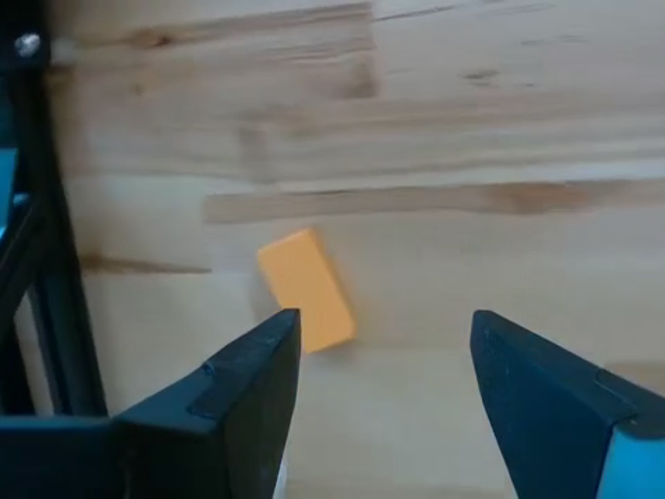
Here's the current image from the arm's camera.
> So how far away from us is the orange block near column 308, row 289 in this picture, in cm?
roughly 24.1 cm
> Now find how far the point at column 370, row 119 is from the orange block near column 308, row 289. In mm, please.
roughly 93 mm
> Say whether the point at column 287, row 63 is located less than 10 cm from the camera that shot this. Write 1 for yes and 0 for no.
0
